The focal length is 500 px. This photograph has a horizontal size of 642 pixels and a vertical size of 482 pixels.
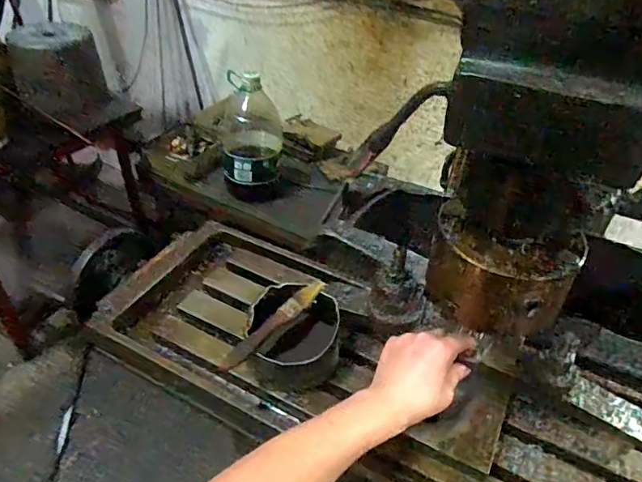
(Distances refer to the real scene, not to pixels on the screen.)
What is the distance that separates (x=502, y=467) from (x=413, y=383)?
5.04 inches

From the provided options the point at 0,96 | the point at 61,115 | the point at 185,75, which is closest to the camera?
the point at 0,96

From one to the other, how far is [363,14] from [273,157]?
57.1cm

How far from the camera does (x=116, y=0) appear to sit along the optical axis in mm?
2037

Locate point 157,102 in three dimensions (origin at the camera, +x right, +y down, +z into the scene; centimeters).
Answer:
(-74.4, -63.0, 226.7)

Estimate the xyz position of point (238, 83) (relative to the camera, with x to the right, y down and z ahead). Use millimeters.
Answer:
(-231, -440, 1396)

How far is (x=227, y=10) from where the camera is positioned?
6.577 ft

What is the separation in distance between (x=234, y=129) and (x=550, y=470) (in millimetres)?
1307

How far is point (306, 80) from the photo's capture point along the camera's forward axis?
2.012 m

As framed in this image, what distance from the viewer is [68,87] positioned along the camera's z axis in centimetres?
157.2

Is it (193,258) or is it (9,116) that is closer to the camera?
(193,258)

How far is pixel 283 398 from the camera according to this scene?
53.7cm

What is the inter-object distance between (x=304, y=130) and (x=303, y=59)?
12.08 inches

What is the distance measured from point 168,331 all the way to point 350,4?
4.570 feet

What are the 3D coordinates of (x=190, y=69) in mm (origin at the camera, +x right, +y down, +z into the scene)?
(-585, -770, 2237)

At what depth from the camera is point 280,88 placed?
2137 millimetres

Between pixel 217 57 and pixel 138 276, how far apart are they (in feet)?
5.763

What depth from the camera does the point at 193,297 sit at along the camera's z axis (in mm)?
658

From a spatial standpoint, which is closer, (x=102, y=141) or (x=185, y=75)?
(x=102, y=141)

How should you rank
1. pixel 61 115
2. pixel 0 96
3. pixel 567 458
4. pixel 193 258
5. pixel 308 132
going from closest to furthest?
1. pixel 567 458
2. pixel 193 258
3. pixel 0 96
4. pixel 61 115
5. pixel 308 132

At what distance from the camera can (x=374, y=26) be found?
64.58 inches

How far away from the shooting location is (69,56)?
151.3 cm

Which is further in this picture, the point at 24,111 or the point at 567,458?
the point at 24,111
